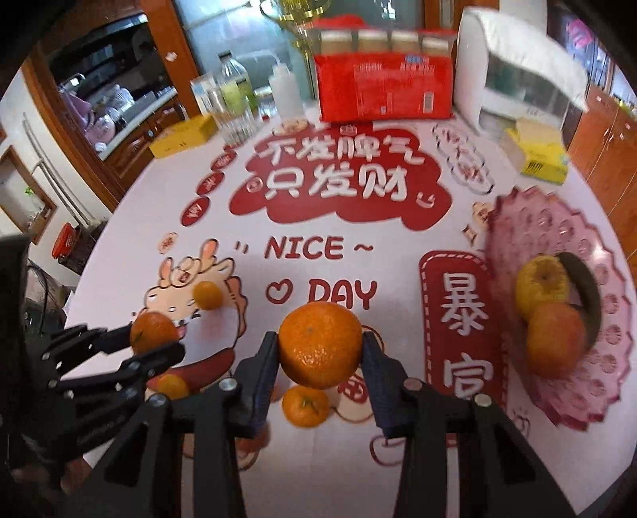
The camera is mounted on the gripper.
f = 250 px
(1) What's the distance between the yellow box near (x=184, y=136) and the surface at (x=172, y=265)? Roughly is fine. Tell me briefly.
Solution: It comes to 37 centimetres.
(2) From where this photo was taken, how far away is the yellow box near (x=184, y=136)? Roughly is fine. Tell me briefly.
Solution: The depth is 45 centimetres.
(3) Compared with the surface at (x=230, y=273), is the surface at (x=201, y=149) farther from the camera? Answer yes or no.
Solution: yes
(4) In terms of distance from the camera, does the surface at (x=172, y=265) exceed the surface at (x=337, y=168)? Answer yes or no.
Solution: no
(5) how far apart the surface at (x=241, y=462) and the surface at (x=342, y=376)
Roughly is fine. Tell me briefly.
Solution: That's roughly 17 centimetres.
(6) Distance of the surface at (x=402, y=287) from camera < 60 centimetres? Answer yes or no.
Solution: yes
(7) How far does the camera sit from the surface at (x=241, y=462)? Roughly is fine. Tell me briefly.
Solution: It's about 17 centimetres away.
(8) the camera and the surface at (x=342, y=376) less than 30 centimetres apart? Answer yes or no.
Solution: yes
